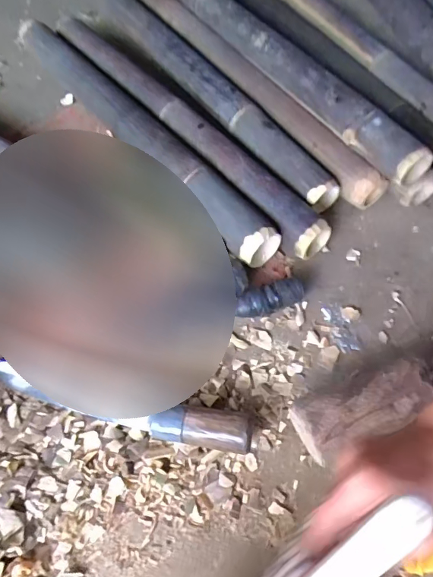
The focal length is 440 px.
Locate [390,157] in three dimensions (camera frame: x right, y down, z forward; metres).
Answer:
(0.213, -0.161, 0.536)

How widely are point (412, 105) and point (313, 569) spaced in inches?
24.02

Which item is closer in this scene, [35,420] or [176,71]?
[35,420]

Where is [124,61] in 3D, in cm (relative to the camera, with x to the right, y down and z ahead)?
(-15.6, -38.5, 74.0)

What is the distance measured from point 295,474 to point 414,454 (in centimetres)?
22.0

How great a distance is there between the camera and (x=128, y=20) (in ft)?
2.700

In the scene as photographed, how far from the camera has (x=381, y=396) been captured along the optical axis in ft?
1.453

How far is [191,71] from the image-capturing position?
0.720 metres

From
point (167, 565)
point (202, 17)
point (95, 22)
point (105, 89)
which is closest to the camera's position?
point (167, 565)

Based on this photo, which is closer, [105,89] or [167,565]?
[167,565]

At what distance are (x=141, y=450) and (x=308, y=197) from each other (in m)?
0.381

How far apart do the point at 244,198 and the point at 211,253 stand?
0.089 meters

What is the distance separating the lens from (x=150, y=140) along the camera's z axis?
63.9 centimetres

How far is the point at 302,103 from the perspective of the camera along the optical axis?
644 millimetres

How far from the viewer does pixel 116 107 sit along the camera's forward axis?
0.682 meters

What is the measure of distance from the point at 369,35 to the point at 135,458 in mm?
752

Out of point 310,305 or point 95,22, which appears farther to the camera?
point 95,22

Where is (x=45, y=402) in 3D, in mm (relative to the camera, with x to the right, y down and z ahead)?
(-198, 133, 509)

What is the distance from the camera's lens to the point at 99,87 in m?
0.693

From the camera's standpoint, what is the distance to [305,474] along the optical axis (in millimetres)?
476

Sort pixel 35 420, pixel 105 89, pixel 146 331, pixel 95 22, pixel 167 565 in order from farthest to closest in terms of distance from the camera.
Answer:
pixel 95 22
pixel 105 89
pixel 146 331
pixel 35 420
pixel 167 565

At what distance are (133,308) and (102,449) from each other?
0.175 m

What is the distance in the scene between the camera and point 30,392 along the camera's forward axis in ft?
1.718
